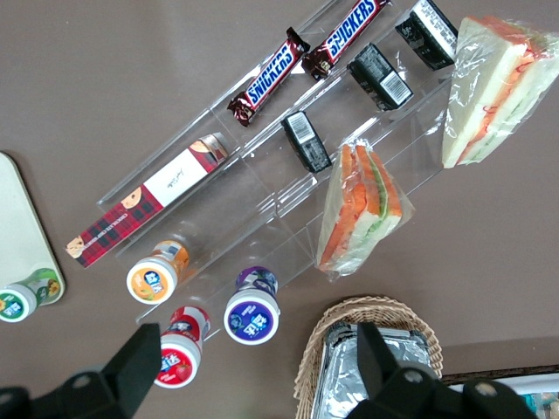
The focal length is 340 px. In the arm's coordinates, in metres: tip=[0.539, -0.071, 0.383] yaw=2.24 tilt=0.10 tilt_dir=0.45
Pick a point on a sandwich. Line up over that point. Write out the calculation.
Sandwich: at (360, 209)
Where the gripper would land: (283, 188)
Offset right in the picture ≈ 0.073 m
Offset up in the picture ≈ 0.020 m (as if seen from straight overhead; perspective puts the point's pixel below the landing spot)
Picture right, in the arm's axes = (cos(yaw), sin(yaw)) = (cos(2.24), sin(2.24)) = (-0.620, 0.784)
Picture up, in the arm's axes = (-sin(yaw), cos(yaw)) = (-0.784, -0.620)
Move = offset right * picture right + offset up * picture up = 0.073 * (-0.620, 0.784) + 0.020 * (-0.784, -0.620) = (-0.061, 0.045) m
New position = tip + move = (0.539, -0.071) + (-0.061, 0.045) = (0.478, -0.026) m
Length of the move = sqrt((-0.061)^2 + 0.045^2) = 0.076 m
Lined up to begin with (within 0.02 m)? 0.076 >= 0.02, so no
